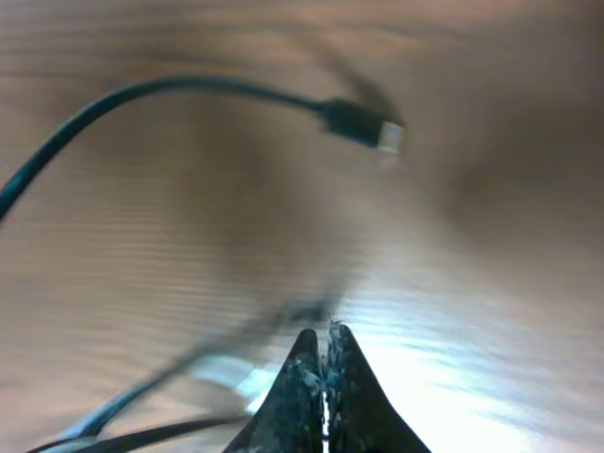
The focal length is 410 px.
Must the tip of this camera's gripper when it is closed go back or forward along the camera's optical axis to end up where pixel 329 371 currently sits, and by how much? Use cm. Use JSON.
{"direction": "back", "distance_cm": 2.0}

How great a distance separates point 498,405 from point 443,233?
2.94 inches

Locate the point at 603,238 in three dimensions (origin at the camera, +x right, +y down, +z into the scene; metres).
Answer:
(0.118, 0.005, 0.155)

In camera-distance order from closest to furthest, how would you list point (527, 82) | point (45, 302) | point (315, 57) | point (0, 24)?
point (527, 82) → point (315, 57) → point (45, 302) → point (0, 24)

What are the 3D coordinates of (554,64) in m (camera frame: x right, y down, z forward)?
(0.104, -0.067, 0.163)

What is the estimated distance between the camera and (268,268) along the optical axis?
20.3cm

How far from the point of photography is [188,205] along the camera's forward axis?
220mm

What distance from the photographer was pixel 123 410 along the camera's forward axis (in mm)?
229

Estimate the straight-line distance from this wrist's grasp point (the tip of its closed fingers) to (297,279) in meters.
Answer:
0.103

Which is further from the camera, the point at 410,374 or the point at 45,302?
the point at 45,302

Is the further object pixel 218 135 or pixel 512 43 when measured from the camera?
pixel 218 135

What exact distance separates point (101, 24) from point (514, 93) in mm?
232

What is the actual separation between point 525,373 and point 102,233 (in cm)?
22.7

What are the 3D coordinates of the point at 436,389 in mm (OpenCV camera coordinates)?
(58, 70, 175)

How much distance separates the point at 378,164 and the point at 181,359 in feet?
0.469

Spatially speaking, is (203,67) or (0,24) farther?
(0,24)

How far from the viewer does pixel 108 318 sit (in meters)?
0.235

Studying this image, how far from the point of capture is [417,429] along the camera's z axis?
0.177 metres

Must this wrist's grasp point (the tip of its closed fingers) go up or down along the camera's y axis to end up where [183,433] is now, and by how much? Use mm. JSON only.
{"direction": "down", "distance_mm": 75}

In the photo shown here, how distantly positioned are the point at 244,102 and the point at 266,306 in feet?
0.342

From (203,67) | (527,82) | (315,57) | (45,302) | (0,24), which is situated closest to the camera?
(527,82)

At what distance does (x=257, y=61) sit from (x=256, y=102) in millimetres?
22

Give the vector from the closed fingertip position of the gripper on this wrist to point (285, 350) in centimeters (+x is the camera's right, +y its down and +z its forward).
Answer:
(-1.1, 2.6, 10.4)

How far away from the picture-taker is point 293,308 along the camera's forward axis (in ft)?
0.649

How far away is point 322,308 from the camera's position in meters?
0.193

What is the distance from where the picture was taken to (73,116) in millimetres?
250

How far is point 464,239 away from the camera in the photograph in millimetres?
173
